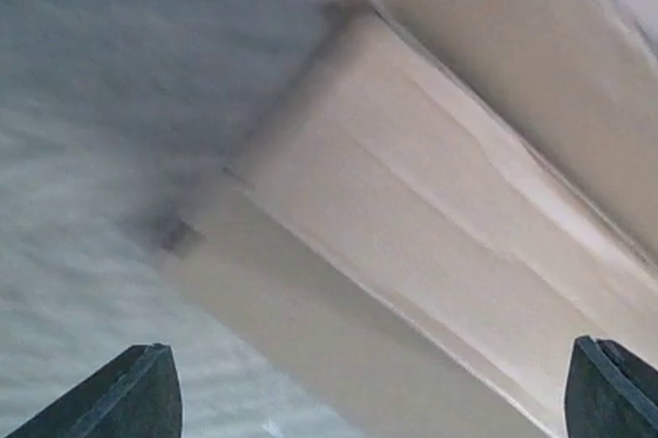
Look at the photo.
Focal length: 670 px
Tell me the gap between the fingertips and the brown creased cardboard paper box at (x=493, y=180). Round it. That's about 3 inches.
